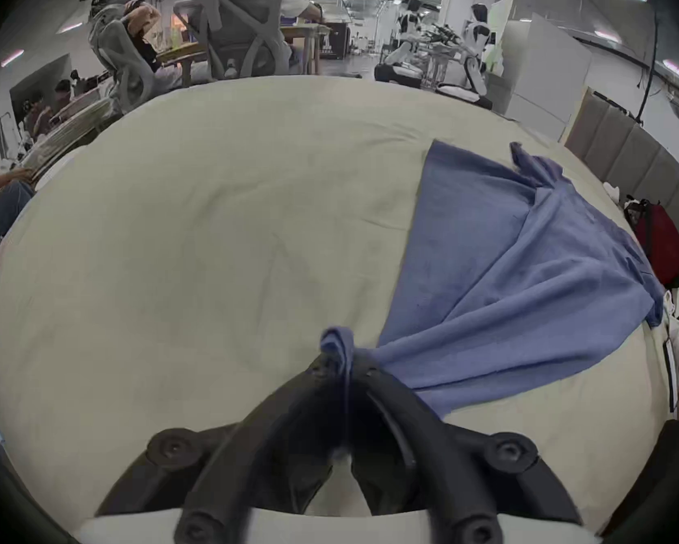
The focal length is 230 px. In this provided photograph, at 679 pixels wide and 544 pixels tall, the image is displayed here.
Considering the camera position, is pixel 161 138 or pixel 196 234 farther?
pixel 161 138

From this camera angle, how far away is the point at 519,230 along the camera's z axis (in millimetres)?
194

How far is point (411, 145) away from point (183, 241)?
309 millimetres

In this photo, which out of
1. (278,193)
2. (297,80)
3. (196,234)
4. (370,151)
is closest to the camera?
(196,234)

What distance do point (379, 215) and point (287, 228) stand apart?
7.8cm

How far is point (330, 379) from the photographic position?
0.086 metres

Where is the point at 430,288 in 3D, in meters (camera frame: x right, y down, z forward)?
(0.063, 0.012, 0.153)

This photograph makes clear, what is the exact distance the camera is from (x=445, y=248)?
6.89 inches

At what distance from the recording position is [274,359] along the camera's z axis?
0.394 ft

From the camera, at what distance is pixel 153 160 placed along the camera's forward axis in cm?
24.5

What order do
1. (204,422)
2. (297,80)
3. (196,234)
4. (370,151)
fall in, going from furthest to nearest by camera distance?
1. (297,80)
2. (370,151)
3. (196,234)
4. (204,422)

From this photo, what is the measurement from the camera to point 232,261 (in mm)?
154

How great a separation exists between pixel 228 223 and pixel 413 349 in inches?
6.51

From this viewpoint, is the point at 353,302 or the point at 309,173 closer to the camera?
the point at 353,302

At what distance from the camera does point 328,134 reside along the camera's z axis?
290 millimetres

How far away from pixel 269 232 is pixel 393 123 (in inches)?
13.00

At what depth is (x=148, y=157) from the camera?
0.253m

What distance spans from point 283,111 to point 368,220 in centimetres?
33.0

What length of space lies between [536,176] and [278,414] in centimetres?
41.3

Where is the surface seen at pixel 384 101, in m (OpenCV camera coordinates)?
(0.108, -0.409, 0.450)

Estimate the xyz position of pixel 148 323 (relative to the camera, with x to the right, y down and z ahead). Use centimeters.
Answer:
(-12.9, 3.7, 12.0)

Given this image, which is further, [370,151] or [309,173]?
[370,151]

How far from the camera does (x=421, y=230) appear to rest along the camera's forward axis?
7.31 inches
